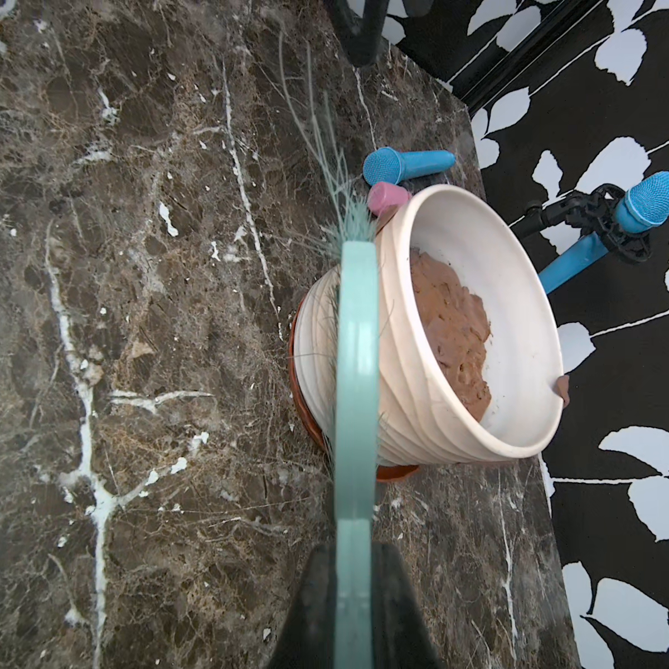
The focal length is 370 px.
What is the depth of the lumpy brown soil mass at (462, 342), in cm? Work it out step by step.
Actual size ≈ 14.4 cm
Edges: (434, 259), (485, 411)
Size in the image = √((485 − 434)² + (411 − 259)²) = 160 px
Distance from the camera = focal length × actual size / size in the image = 370 × 14.4 / 160 = 33.3 cm
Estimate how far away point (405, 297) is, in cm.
22.6
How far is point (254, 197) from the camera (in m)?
0.392
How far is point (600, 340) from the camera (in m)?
0.586
